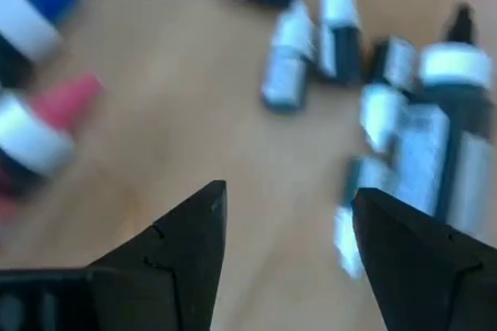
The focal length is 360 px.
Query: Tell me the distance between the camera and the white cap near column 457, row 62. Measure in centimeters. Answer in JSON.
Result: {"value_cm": 14.2}
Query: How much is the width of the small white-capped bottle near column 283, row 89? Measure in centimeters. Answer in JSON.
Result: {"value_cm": 1.9}
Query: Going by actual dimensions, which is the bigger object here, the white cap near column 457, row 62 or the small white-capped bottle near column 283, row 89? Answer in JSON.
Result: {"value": "small white-capped bottle"}
